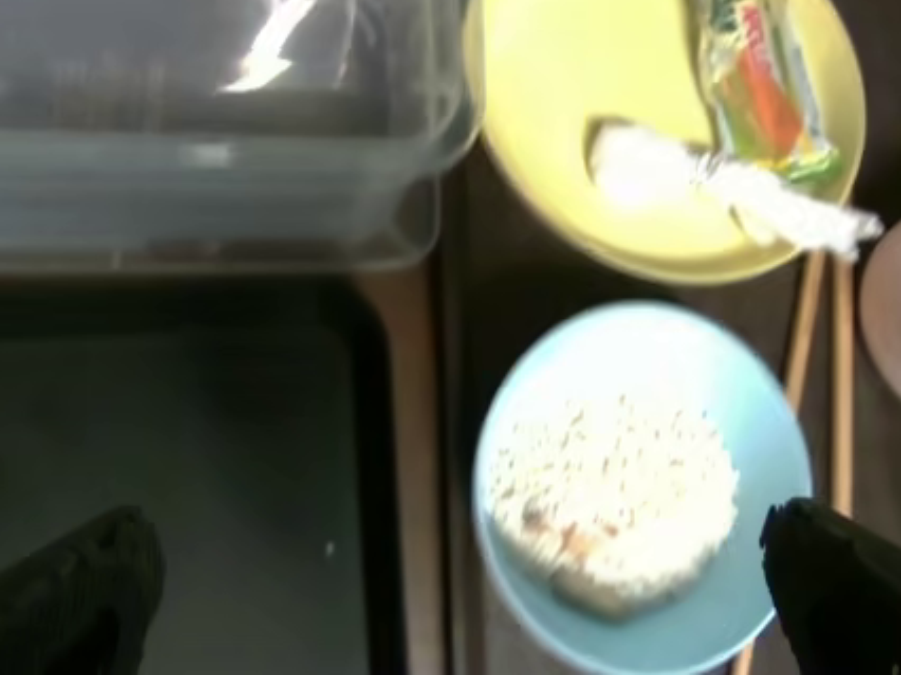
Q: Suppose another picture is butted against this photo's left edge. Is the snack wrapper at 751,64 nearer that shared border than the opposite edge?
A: no
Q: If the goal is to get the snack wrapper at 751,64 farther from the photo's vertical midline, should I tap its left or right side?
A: left
